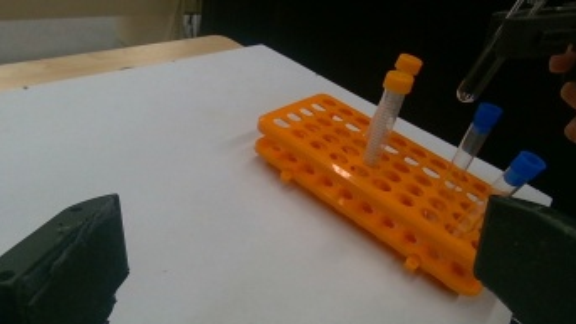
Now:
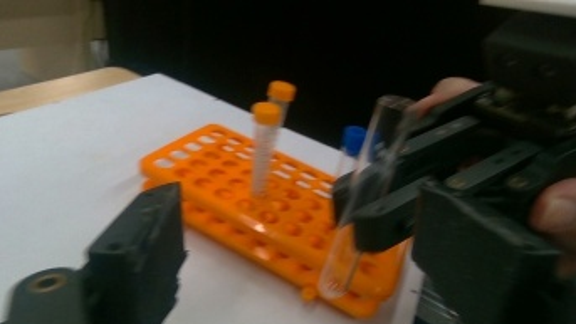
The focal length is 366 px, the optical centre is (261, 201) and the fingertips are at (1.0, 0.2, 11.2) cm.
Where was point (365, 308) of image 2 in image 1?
[468, 286]
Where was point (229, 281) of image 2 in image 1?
[332, 241]
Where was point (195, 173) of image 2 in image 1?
[310, 136]
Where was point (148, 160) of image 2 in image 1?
[266, 118]
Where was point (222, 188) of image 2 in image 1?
[336, 153]
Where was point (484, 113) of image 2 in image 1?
out of view
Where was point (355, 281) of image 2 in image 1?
[463, 257]
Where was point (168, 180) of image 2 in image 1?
[285, 138]
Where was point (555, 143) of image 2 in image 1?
out of view
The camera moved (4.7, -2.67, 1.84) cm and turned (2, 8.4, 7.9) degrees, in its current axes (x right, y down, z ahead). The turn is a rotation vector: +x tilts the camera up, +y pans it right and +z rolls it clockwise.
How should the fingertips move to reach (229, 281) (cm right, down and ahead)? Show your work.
Match in image 1: (332, 241)
Lens distortion: small
Corrected for the turn = (332, 241) rotated by (-2, -8.4, -7.9) degrees = (283, 247)
Shift in x = 283 − 229 = 54 px
Pixels from centre = 283 − 261 = 22 px
Depth = (focal length × move right − pixels from centre × move ahead) / shift = (366 × 4.7 − 22 × 1.84) / 54 = (1720.2 − 40.48) / 54 = 1679.72 / 54 = 31.1 cm
Right of the camera = (x − centre x) × depth / focal length = (229 − 261) × 31.1 / 366 = -2.7 cm
Down from the camera = (y − centre y) × depth / focal length = (281 − 201) × 31.1 / 366 = 6.8 cm
Offset = (right, down, depth) − fingertips = (-2.7, 6.8, 31.1) − (1.0, 0.2, 11.2) = (-3.7, 6.6, 19.9) cm
Would the fingertips close on that exact spot? no
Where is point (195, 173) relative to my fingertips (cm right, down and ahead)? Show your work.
Match in image 1: (310, 136)
Lens distortion: small
Corrected for the turn = (310, 136) rotated by (-2, -8.4, -7.9) degrees = (248, 147)
Shift in x = 248 − 195 = 53 px
Pixels from centre = 248 − 261 = -13 px
Depth = (focal length × move right − pixels from centre × move ahead) / shift = (366 × 4.7 − (-13) × 1.84) / 53 = (1720.2 − (-23.92)) / 53 = 1744.12 / 53 = 32.9 cm
Right of the camera = (x − centre x) × depth / focal length = (195 − 261) × 32.9 / 366 = -5.9 cm
Down from the camera = (y − centre y) × depth / focal length = (173 − 201) × 32.9 / 366 = -2.5 cm
Offset = (right, down, depth) − fingertips = (-5.9, -2.5, 32.9) − (1.0, 0.2, 11.2) = (-6.9, -2.7, 21.7) cm
Would the fingertips close on that exact spot? no
